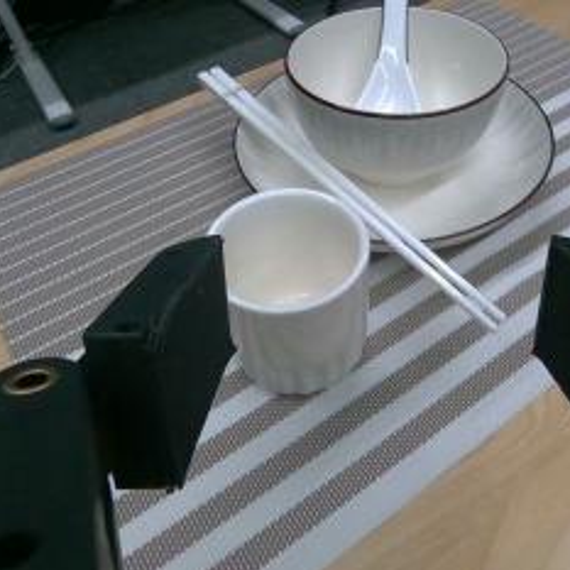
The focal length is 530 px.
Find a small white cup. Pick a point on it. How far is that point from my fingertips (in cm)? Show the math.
Where the fingertips would meet: pixel (375, 270), depth ~ 10.8 cm
Small white cup: pixel (292, 287), depth ~ 26.3 cm
Forward = object depth - fingertip depth = 26.3 - 10.8 = 15.5 cm
Right of the fingertips ~ -3.4 cm
Down from the fingertips ~ 0.1 cm
Straight-line distance = sqrt(forward**2 + right**2 + down**2) = sqrt(15.5**2 + (-3.4)**2 + 0.1**2) = 15.9 cm
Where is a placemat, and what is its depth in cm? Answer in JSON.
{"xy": [55, 209], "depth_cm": 31.7}
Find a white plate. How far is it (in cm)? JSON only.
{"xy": [495, 157], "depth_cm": 31.9}
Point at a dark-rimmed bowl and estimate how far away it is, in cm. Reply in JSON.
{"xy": [392, 143], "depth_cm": 25.1}
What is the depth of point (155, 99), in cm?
153.0
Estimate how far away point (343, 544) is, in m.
0.202
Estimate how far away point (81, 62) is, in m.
1.667
